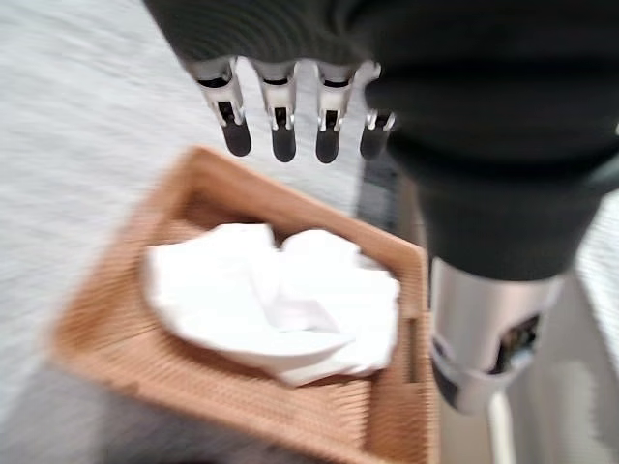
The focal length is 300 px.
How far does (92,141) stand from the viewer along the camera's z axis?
63.6 cm

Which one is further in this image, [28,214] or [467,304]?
[28,214]

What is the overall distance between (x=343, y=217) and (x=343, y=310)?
14.1 centimetres

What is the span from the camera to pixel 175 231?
0.475 metres

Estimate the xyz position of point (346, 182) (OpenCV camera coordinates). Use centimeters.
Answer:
(8.3, -19.4, 87.6)

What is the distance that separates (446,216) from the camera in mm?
69

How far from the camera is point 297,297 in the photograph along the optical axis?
41.6 centimetres

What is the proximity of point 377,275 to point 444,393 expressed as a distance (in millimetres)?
384

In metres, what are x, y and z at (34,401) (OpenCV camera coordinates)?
(-0.400, 0.215, 0.425)

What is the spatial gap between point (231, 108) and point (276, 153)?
0.189 feet

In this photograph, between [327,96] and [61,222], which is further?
[61,222]

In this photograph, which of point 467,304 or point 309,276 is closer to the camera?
point 467,304

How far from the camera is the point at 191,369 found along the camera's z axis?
0.399 metres

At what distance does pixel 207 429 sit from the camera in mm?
481

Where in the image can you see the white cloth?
[280, 309]

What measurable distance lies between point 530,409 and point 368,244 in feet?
0.960

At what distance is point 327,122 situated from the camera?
0.514 ft

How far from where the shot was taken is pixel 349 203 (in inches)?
33.17
